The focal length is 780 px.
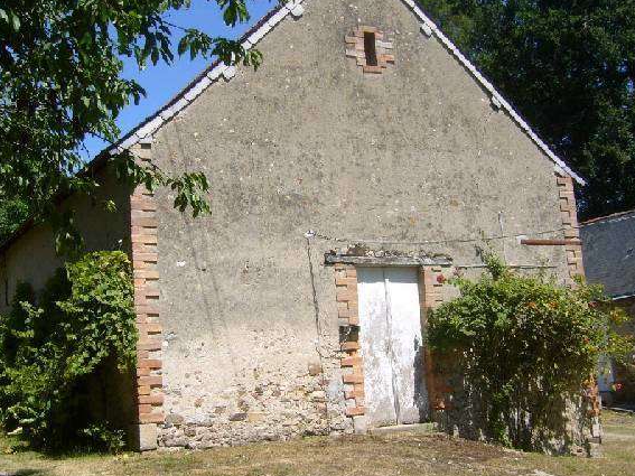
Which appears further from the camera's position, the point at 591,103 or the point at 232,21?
the point at 591,103

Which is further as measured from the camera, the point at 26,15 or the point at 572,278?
the point at 572,278

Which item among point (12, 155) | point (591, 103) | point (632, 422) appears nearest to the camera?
point (12, 155)

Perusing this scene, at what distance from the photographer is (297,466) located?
8982 mm

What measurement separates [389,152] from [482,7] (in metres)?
23.4

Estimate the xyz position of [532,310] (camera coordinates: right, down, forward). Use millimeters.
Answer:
(3075, 1042, 11392)

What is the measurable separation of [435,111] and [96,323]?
6371 mm

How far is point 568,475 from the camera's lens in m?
10.1

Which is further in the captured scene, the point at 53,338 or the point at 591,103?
the point at 591,103

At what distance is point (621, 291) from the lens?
732 inches

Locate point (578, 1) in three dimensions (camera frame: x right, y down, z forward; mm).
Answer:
(9931, -9022, 30225)

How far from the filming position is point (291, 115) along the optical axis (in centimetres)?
1118

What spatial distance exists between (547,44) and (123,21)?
27.2m

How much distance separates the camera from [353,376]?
1114 centimetres

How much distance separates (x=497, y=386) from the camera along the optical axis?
474 inches

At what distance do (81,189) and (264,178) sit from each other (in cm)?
504

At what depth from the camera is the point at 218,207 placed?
1041 centimetres

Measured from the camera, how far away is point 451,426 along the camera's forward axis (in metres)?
12.0

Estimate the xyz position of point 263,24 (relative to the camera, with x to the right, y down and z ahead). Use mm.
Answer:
(-780, -3102, 11193)

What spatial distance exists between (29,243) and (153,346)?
568cm

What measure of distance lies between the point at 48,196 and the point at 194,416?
477cm

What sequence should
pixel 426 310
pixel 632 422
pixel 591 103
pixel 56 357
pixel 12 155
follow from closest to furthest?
pixel 12 155, pixel 56 357, pixel 426 310, pixel 632 422, pixel 591 103

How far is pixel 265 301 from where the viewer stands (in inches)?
416
